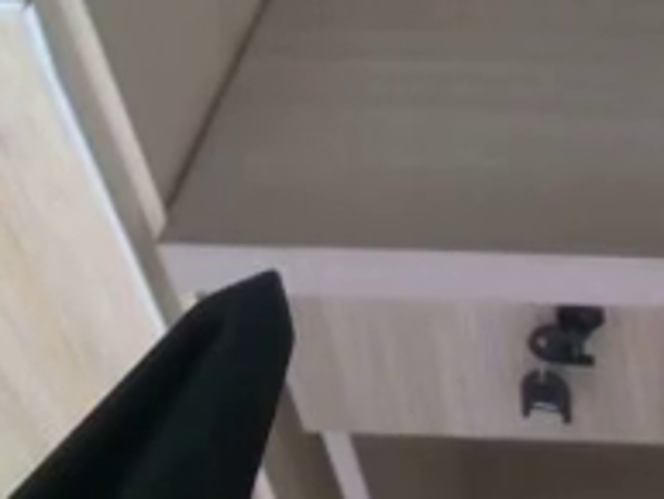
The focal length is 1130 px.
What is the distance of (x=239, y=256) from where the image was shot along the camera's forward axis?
479 millimetres

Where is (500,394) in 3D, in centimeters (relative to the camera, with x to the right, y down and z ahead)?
(7.7, 6.6, 51.3)

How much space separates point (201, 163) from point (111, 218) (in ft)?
0.173

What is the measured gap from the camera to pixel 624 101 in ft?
1.644

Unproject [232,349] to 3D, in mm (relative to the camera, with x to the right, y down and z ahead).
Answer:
(-9, 10, 119)

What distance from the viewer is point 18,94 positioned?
0.445m

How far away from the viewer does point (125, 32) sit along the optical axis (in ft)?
1.522

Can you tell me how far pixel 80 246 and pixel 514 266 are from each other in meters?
0.173

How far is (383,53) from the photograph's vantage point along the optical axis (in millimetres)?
552

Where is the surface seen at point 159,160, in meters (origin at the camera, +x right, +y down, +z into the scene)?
(-0.064, -0.034, 0.492)

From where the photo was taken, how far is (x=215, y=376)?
11.4 centimetres

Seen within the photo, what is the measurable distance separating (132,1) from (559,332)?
207 millimetres

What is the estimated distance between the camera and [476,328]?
1.595ft

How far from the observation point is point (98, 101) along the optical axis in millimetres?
459

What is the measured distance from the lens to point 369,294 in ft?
1.541
